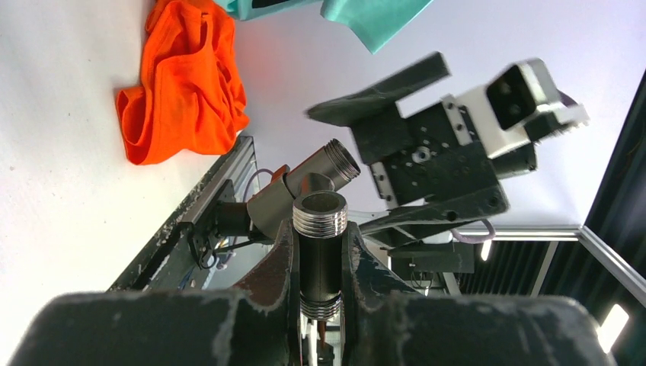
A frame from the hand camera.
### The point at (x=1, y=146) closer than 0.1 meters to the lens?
No.

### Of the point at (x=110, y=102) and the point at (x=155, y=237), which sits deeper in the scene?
The point at (x=155, y=237).

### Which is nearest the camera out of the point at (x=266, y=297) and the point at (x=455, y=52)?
The point at (x=266, y=297).

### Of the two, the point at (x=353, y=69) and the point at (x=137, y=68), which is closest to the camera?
The point at (x=137, y=68).

